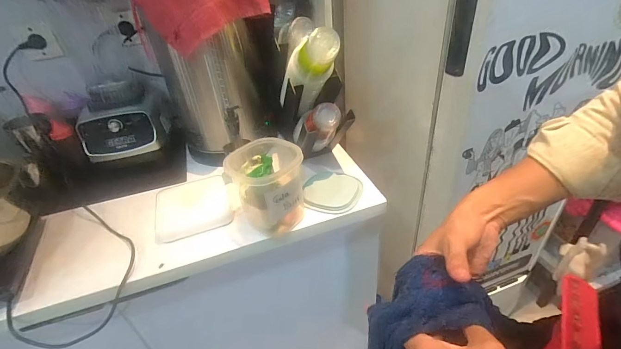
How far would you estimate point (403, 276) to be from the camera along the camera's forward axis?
36.6cm

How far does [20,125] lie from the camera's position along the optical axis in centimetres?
82.3

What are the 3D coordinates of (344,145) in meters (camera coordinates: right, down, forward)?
(0.104, -0.090, 0.984)

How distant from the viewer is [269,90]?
923 mm

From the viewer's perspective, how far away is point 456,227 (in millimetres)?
361

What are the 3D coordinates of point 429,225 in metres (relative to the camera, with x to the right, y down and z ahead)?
(0.318, 0.135, 0.857)

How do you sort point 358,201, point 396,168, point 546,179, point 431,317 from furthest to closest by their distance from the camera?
point 396,168 → point 358,201 → point 546,179 → point 431,317

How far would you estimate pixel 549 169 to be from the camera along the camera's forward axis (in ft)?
1.231

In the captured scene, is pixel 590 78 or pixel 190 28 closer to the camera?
pixel 190 28

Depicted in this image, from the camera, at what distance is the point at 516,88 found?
693 millimetres

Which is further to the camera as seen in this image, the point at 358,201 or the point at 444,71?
the point at 358,201

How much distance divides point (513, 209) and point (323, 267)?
1.762ft

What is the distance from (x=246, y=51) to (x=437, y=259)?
0.672m

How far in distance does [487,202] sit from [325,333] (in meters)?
0.840

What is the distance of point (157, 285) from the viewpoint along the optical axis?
0.631 metres

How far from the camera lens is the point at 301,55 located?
0.669m

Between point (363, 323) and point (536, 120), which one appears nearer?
point (536, 120)

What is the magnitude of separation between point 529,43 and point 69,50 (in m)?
1.101

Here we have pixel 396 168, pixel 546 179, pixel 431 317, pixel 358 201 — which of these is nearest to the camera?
pixel 431 317

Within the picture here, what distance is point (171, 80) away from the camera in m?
0.813

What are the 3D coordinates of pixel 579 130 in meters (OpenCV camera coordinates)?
(0.307, -0.050, 0.367)

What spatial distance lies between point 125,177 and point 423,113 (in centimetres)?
86.5

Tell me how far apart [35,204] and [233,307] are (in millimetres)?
553
